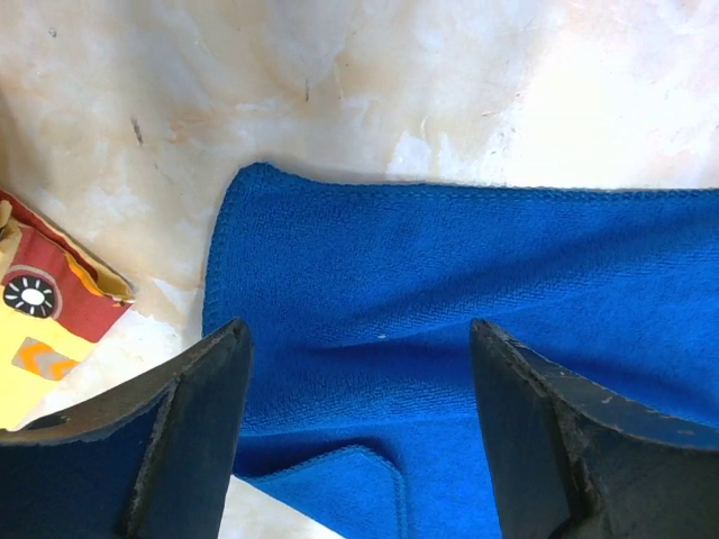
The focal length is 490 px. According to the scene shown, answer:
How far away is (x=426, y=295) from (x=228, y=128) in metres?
0.094

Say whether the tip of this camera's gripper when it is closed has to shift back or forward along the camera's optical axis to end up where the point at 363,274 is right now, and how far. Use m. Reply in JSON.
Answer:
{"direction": "forward", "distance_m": 0.035}

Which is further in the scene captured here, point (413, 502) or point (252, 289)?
point (413, 502)

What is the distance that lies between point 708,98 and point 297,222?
143mm

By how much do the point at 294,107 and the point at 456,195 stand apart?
0.062m

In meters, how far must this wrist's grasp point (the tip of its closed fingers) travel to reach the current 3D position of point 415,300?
0.047

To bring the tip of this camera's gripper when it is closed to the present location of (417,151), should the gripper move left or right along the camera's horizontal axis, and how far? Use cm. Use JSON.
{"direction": "right", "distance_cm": 1.9}

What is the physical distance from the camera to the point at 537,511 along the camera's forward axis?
0.094 m

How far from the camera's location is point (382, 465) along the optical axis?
0.782 ft

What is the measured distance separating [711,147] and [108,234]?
0.214 m

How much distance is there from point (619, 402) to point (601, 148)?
10.8 centimetres

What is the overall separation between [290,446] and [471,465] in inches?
3.54

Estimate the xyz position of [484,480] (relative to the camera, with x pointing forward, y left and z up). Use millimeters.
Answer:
(246, -64, -107)

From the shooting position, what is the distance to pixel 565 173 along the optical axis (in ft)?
0.552

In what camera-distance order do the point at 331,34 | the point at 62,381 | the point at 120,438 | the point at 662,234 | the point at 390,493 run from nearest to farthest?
the point at 120,438 → the point at 331,34 → the point at 662,234 → the point at 62,381 → the point at 390,493

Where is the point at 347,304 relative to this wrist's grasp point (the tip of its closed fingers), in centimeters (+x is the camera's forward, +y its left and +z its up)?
(4.2, 0.5, 0.5)

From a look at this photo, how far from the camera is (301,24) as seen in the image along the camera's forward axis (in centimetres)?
14.3

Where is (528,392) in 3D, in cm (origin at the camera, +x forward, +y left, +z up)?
(9.7, -3.4, -2.5)

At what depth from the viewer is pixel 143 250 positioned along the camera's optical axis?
17.7 centimetres

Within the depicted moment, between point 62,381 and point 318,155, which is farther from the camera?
point 62,381

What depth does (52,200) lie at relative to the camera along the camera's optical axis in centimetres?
16.7

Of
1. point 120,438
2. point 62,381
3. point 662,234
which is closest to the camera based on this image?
point 120,438

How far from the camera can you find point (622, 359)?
0.689 feet

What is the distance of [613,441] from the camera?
66 millimetres

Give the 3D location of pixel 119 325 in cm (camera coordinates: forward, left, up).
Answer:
(19.3, 9.6, -2.2)

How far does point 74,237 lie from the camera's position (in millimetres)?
173

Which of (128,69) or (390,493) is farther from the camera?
(390,493)
